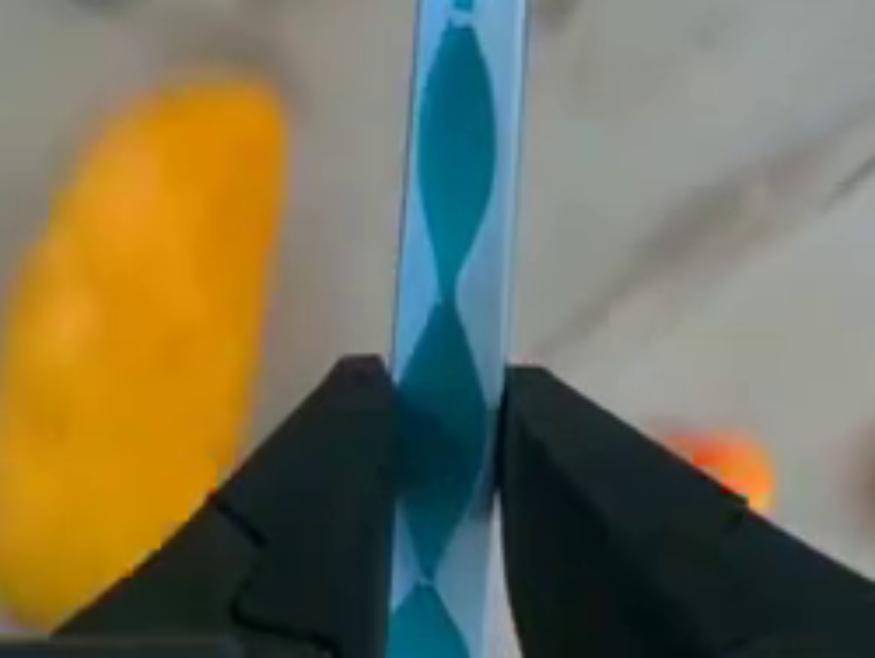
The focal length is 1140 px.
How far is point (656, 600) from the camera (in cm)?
6.4
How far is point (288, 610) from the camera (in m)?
0.06
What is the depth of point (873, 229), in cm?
29.3
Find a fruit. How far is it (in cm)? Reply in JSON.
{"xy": [138, 299], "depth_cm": 21.7}
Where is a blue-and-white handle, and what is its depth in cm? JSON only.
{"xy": [463, 117], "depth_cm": 10.1}
